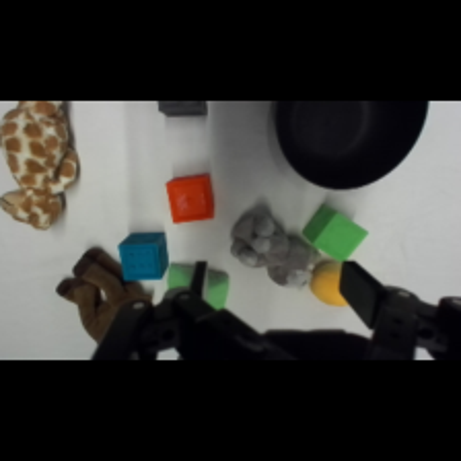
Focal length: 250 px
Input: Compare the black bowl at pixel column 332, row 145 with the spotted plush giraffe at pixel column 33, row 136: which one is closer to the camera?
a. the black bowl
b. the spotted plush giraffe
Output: b
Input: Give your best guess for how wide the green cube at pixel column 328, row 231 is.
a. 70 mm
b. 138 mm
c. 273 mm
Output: a
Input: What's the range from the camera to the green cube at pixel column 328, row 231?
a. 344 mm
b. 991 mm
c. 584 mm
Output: a
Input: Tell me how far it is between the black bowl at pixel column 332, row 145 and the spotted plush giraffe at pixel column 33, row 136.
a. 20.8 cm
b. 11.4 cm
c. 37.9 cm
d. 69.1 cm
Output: c
